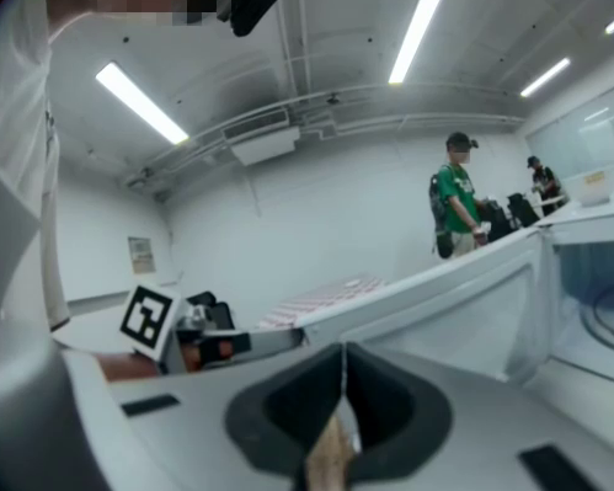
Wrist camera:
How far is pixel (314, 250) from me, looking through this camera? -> 288.0 cm
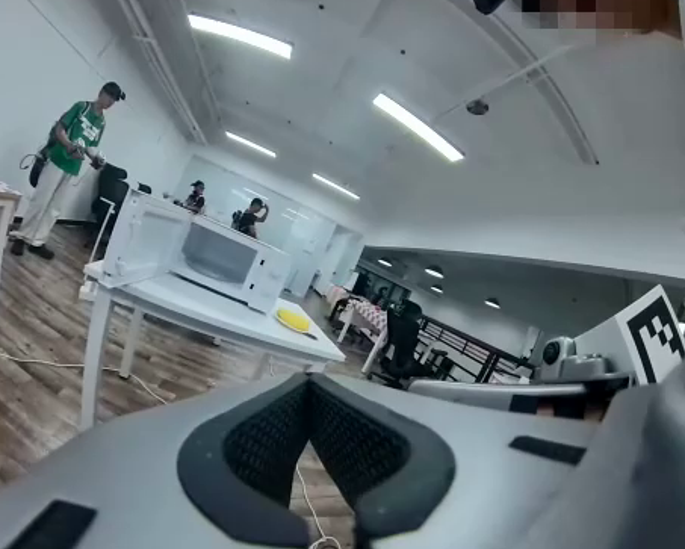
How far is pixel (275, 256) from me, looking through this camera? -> 82.8 cm
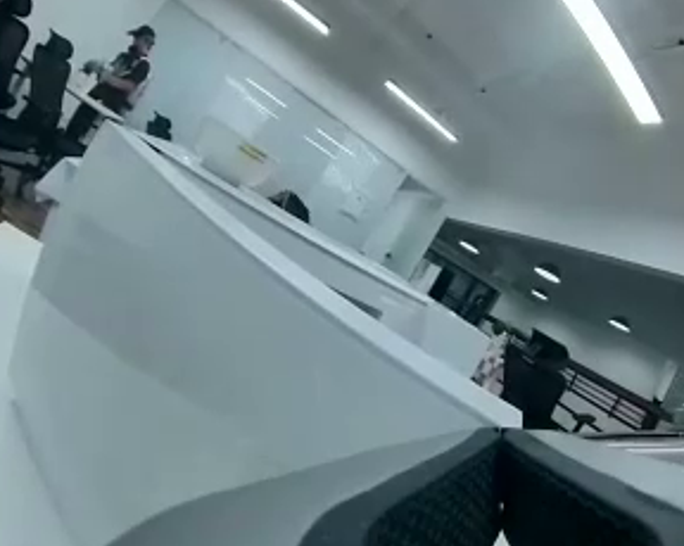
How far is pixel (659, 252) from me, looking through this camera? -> 241.4 cm
